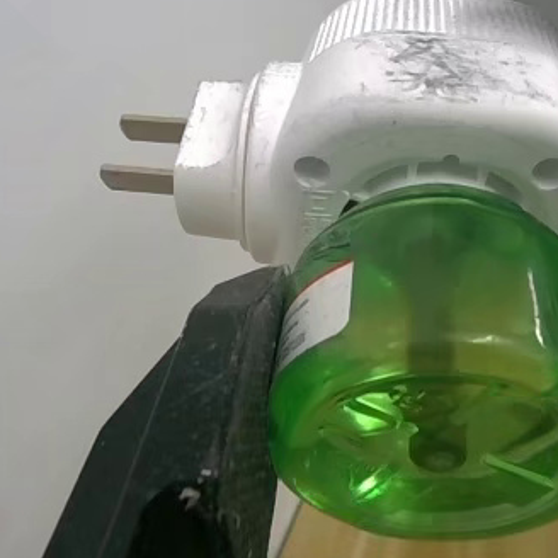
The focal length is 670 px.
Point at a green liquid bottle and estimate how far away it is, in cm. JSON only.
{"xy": [448, 404], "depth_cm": 7.1}
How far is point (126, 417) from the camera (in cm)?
6.4
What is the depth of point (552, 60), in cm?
9.8
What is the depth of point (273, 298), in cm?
8.3
